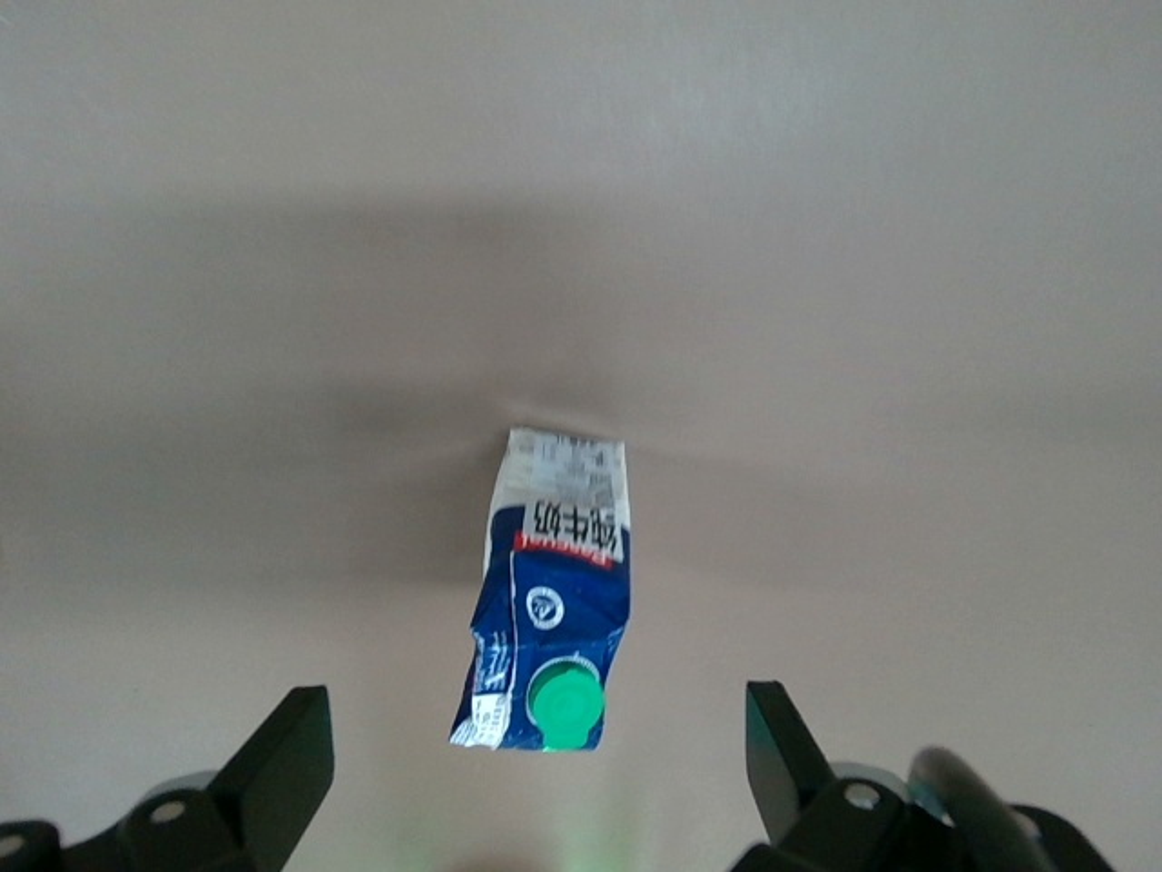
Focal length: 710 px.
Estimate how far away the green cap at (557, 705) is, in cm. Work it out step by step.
True span ~ 3.1 cm
Opposite edges: (529, 705), (603, 705)
Span in the image = 603 - 529 = 74 px
Distance from the camera = focal length * true span / span in the image = 710 * 3.1 / 74 = 29.7 cm
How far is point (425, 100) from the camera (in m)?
0.387
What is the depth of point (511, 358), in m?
0.443
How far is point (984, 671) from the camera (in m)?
0.536
